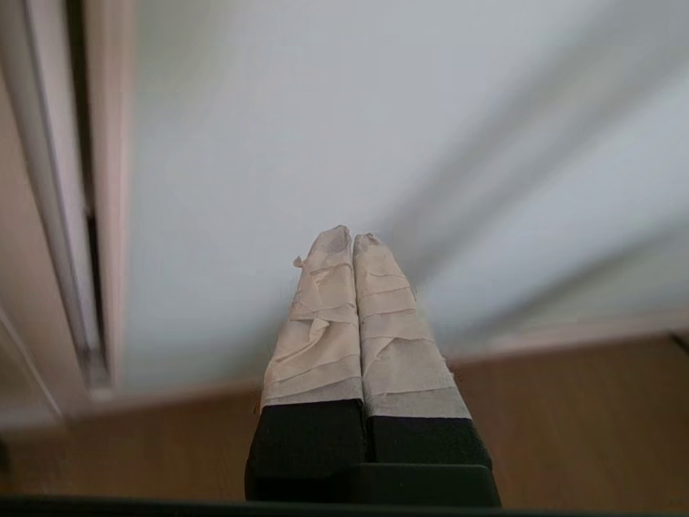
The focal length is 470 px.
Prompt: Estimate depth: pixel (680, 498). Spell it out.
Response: fifty-three inches

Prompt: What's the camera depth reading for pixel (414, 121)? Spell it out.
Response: fourteen inches

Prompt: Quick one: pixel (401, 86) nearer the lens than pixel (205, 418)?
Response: yes

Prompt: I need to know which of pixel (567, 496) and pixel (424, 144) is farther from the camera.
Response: pixel (567, 496)

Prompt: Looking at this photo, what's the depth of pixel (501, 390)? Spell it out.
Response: fifty inches

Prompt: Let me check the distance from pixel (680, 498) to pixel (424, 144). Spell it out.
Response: fifty-nine inches

